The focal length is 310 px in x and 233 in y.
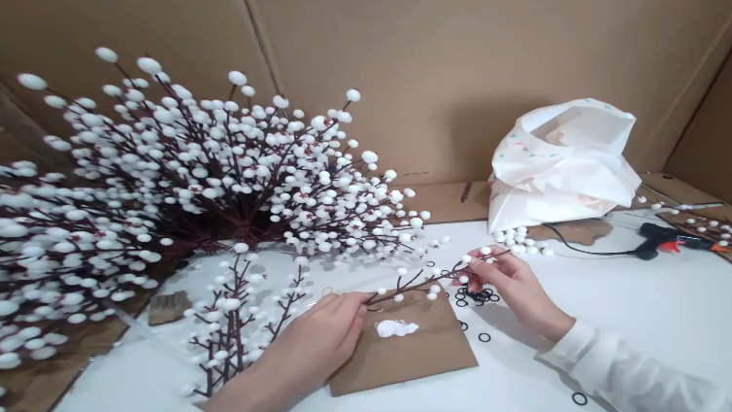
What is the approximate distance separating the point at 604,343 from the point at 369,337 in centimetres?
23.0

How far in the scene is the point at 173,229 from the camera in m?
0.534

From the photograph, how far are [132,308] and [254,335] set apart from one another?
15.8 cm

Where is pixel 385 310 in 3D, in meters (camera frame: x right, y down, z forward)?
(0.024, 0.165, 0.359)

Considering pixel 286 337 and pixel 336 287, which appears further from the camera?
pixel 336 287

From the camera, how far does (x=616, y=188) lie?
41.6cm

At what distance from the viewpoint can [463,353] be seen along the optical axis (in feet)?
0.952

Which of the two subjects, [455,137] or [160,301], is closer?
[160,301]

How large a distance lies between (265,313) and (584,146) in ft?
1.764

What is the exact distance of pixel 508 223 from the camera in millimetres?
475

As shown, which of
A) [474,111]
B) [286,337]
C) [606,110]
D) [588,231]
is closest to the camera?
[286,337]

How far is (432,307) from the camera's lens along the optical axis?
1.154 feet

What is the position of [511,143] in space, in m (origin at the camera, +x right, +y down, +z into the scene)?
(0.208, -0.119, 0.432)

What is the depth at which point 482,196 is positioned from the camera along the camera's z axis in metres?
0.599

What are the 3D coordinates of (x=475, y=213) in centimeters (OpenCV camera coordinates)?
(20.2, 1.7, 55.4)

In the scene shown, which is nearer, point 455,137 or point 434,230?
point 434,230

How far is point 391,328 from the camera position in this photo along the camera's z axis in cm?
32.5

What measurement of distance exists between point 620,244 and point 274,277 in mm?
528

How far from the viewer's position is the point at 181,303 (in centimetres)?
41.2

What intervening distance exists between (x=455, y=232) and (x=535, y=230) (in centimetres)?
13.4

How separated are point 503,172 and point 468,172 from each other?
151 mm

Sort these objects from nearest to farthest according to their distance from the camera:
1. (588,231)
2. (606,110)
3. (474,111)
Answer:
(606,110) → (588,231) → (474,111)

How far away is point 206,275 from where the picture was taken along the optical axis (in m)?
0.465
